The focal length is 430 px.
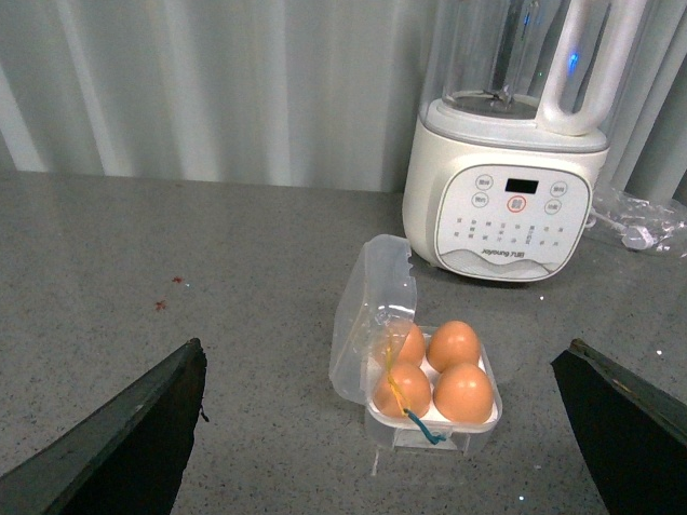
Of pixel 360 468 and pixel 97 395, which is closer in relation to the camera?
pixel 360 468

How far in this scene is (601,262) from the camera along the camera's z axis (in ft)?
1.886

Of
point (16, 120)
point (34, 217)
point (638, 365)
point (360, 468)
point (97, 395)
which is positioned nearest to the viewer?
point (360, 468)

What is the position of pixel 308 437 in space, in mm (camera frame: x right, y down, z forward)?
(-27, 137, 323)

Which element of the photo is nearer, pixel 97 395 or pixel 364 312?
pixel 364 312

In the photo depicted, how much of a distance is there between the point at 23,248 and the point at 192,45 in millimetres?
366

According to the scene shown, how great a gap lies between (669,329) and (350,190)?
48.5cm

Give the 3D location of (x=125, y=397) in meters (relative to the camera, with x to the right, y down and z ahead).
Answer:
(-0.039, 0.025, 0.076)

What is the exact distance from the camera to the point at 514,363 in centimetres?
40.6

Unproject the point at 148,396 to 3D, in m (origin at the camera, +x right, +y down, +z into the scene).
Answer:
(-0.035, 0.025, 0.076)

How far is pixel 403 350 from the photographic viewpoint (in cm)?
34.3

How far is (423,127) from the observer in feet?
1.554

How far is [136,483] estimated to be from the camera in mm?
70

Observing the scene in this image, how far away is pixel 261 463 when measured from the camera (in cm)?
30.3

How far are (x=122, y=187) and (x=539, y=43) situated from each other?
0.656 m

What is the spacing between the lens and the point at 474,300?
48.9 cm

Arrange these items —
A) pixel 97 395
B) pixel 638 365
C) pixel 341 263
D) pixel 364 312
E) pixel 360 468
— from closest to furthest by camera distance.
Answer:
pixel 364 312, pixel 360 468, pixel 97 395, pixel 638 365, pixel 341 263

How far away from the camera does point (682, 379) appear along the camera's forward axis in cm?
39.8

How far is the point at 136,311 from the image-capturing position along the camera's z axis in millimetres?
441

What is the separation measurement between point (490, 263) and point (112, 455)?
460mm

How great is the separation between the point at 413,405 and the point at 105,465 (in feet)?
0.856

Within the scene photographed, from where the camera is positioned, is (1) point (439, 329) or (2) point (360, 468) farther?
(1) point (439, 329)

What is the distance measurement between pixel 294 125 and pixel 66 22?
1.173 ft
